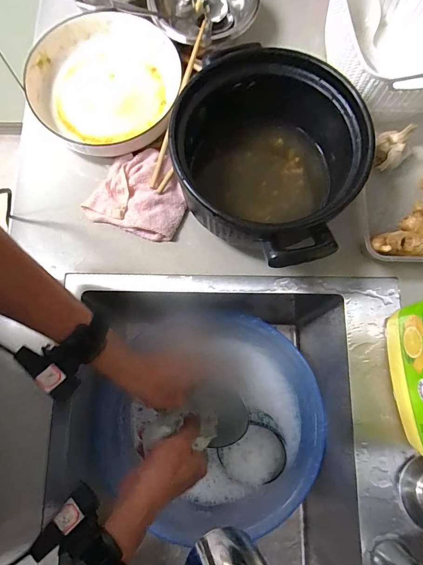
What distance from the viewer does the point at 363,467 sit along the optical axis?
0.40 metres

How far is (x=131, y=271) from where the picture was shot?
45.3 centimetres

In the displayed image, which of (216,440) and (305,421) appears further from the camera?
(305,421)

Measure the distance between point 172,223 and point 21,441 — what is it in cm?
35.7

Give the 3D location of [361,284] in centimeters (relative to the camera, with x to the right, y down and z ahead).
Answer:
(20.1, 0.6, 44.7)

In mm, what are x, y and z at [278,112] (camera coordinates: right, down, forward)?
(89, -224, 464)

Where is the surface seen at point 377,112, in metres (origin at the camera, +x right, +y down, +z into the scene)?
(0.223, -0.227, 0.469)

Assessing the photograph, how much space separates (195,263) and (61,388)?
22.4 cm

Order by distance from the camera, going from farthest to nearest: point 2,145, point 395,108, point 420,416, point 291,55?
point 2,145 > point 395,108 > point 291,55 > point 420,416

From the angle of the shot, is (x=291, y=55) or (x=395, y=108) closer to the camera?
(x=291, y=55)

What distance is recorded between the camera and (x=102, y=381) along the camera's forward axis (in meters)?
0.49

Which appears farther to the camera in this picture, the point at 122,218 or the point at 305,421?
the point at 305,421

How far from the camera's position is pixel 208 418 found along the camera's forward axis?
45.0cm

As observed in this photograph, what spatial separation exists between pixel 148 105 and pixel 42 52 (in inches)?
6.47

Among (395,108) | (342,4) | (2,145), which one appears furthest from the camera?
(2,145)

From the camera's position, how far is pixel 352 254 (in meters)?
0.46

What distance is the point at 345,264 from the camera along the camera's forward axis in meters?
0.46

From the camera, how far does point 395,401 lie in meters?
0.39

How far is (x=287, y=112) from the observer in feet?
1.52

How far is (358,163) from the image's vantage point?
1.278ft

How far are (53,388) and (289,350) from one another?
0.34 m

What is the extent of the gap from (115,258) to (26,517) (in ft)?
1.15

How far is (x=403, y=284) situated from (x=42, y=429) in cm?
52.7
